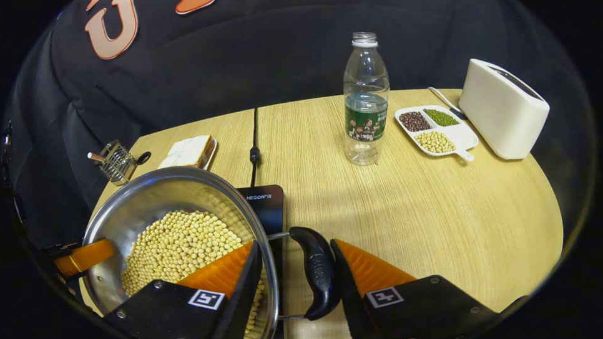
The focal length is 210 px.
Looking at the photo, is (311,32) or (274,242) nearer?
(274,242)

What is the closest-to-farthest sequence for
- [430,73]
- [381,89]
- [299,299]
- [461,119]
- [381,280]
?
[381,280], [299,299], [381,89], [461,119], [430,73]

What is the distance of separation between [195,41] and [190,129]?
0.287m

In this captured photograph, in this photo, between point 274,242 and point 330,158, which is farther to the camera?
point 330,158

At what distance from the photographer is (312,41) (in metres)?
0.422

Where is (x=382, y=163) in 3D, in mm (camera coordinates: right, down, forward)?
(135, -10, 316)

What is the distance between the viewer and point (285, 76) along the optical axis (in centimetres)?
50.1

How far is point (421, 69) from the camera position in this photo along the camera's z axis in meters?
0.478

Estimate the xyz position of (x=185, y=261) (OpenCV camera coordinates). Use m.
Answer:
(-0.118, 0.111, 0.162)

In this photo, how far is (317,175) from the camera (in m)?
0.322

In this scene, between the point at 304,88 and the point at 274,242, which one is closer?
the point at 274,242

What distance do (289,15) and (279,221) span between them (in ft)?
1.686

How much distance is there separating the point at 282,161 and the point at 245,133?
0.467ft

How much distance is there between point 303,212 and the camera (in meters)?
0.278

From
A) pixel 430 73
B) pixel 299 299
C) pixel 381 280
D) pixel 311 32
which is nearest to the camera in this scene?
pixel 381 280

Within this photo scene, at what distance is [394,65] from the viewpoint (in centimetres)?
47.8

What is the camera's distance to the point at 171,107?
0.511 meters

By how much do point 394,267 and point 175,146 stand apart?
0.446 meters

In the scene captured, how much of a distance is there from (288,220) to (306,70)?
1.481 ft

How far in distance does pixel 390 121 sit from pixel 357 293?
1.311ft

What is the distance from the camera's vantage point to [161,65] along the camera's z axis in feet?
1.274

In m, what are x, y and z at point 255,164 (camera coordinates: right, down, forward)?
(-0.079, -0.009, 0.337)

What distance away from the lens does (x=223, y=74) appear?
464 mm
